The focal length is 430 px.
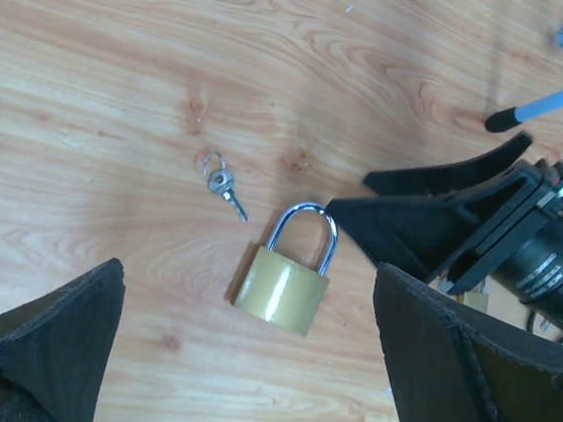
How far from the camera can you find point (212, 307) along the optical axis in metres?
0.323

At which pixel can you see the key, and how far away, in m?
(226,184), 0.323 m

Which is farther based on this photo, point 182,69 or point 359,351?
point 359,351

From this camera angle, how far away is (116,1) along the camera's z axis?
293 millimetres

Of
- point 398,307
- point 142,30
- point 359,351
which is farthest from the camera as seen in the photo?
point 359,351

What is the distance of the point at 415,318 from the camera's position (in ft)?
0.373

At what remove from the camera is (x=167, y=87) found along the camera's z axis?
12.12 inches

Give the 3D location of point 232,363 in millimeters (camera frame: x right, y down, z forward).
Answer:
(-38, 119, 330)

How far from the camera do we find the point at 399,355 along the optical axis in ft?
0.407

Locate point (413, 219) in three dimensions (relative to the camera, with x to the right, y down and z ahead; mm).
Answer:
(77, 5, 261)

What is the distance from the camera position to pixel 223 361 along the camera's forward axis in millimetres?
327

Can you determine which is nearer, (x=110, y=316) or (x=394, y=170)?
(x=110, y=316)

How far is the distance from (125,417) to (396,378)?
248mm

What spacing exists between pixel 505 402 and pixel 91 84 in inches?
11.70

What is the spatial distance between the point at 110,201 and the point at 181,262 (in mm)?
67

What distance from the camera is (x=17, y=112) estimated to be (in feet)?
0.887

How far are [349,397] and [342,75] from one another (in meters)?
0.273

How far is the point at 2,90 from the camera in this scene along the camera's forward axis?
0.267 metres
